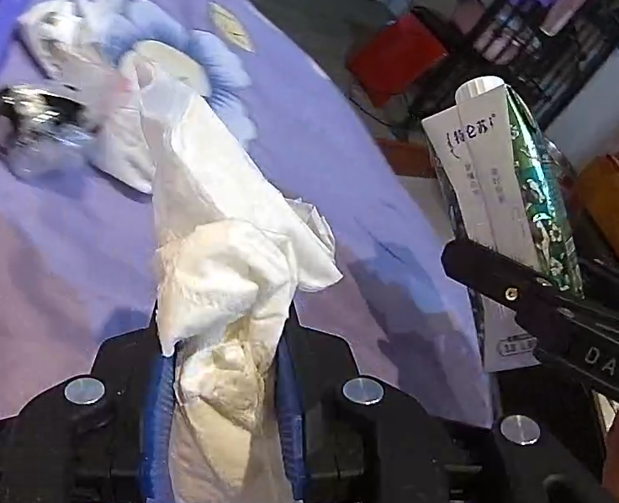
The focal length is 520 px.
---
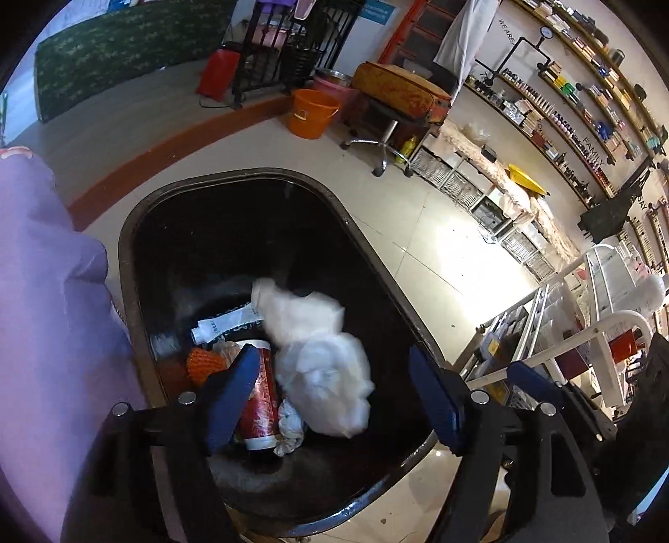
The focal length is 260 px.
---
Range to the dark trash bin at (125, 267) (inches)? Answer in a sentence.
The dark trash bin at (125, 267) appears at a camera distance of 5.3 in.
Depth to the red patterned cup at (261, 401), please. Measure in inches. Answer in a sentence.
The red patterned cup at (261, 401) has a depth from the camera of 12.7 in.
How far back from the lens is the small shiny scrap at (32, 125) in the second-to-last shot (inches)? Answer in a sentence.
The camera is separated from the small shiny scrap at (32, 125) in the second-to-last shot by 8.7 in.
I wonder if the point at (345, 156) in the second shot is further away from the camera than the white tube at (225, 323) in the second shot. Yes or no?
yes
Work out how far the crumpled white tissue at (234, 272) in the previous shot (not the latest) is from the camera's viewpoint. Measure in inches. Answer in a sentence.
The image puts the crumpled white tissue at (234, 272) in the previous shot (not the latest) at a depth of 3.9 in.
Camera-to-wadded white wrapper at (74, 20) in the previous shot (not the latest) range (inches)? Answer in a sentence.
The depth of the wadded white wrapper at (74, 20) in the previous shot (not the latest) is 10.7 in.
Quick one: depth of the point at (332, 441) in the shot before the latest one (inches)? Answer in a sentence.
The point at (332, 441) in the shot before the latest one sits 3.1 in from the camera.
